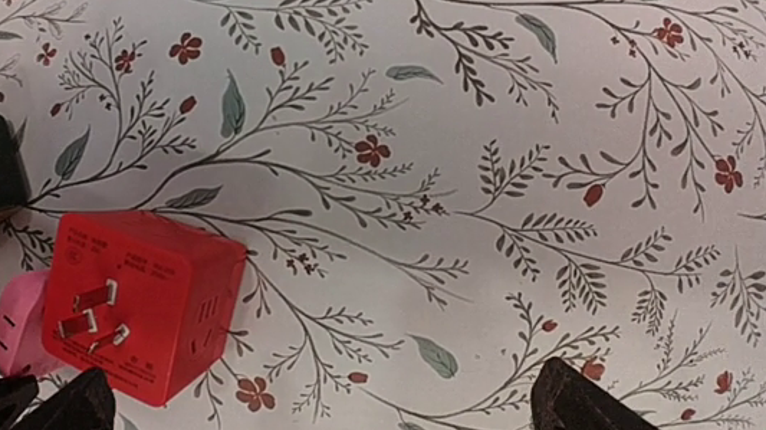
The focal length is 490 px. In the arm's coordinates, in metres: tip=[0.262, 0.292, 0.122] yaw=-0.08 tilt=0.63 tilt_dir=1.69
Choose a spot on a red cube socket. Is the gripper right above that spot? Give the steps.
Red cube socket: at (144, 284)
Spot straight below the gripper: (357, 315)
Offset right in the image ≈ -0.068 m
Offset up in the image ≈ 0.018 m
Image right, in the arm's axes = (cos(yaw), sin(yaw)) = (cos(-0.08), sin(-0.08)) = (0.997, -0.080)
Image up, in the arm's axes = (-sin(yaw), cos(yaw)) = (0.080, 0.997)
Move = offset right · image right + offset up · image up = -0.068 · (0.997, -0.080) + 0.018 · (0.080, 0.997) = (-0.066, 0.023) m
New position = tip + move = (0.262, 0.292) + (-0.066, 0.023) = (0.196, 0.315) m
Distance to move = √((-0.066)² + 0.023²) = 0.070 m
Lined up (within 0.02 m)? 0.070 ≥ 0.02, so no
